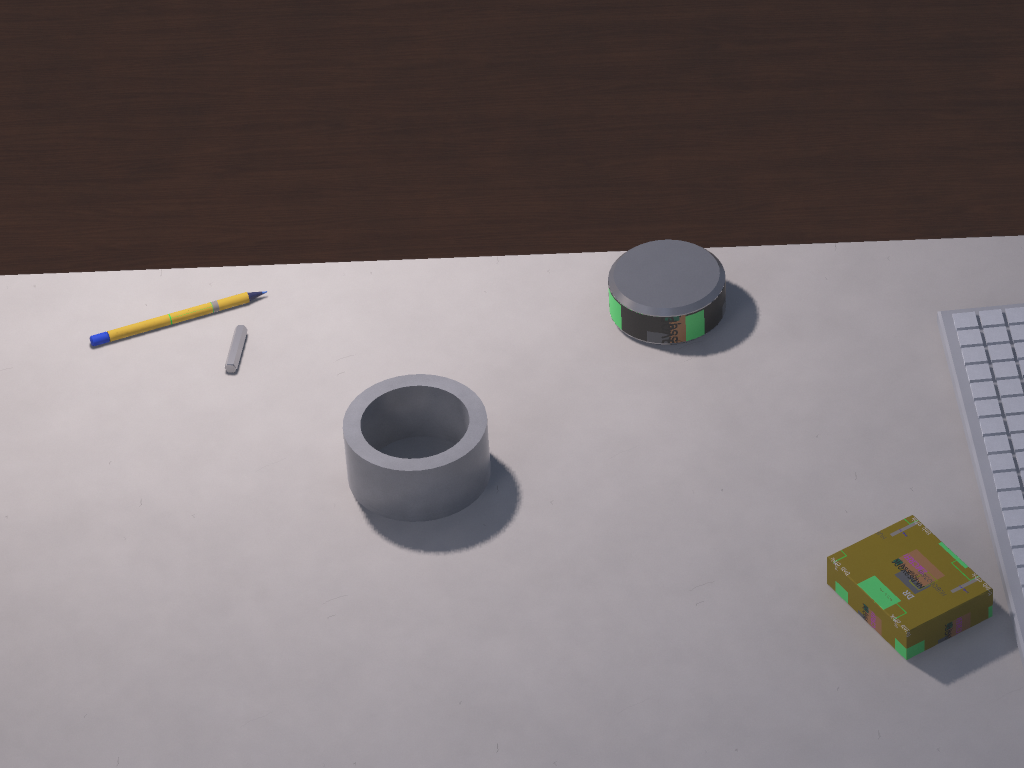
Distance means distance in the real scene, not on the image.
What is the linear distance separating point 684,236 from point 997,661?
1.57m

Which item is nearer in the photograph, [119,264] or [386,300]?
[386,300]

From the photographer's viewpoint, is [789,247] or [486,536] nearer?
[486,536]

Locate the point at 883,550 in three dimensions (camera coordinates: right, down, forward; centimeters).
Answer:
(25.1, 11.2, 299.7)

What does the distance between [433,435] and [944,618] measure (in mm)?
410

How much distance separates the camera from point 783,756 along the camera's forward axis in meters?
2.90

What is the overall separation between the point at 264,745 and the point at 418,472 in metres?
0.24

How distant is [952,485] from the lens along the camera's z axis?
3080 millimetres

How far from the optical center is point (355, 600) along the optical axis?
302.4cm

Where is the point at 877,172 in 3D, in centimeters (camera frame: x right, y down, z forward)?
(37.3, -21.6, 454.0)

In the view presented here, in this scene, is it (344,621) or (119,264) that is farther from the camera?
(119,264)

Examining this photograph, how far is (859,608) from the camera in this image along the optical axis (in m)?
2.98

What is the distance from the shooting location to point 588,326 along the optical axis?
10.583ft

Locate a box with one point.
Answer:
[909,587]

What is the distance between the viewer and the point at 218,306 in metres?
3.25

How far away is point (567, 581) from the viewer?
3.03m

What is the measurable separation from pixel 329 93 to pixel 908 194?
0.63 m

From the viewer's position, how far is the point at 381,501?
3.08m
